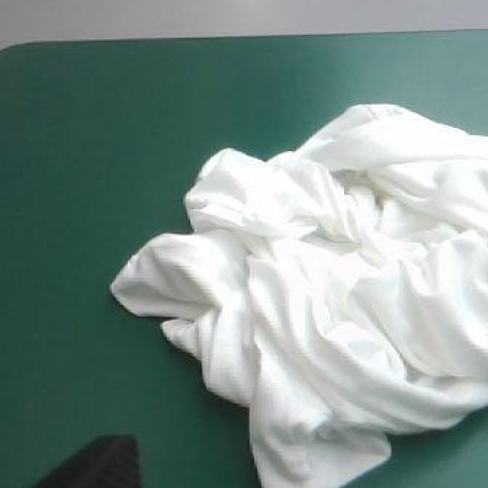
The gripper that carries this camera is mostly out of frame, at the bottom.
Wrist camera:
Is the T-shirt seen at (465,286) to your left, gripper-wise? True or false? false
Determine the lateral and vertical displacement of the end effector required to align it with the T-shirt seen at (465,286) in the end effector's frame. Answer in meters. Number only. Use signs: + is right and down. [0.060, 0.047]
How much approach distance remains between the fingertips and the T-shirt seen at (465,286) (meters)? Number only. 0.224
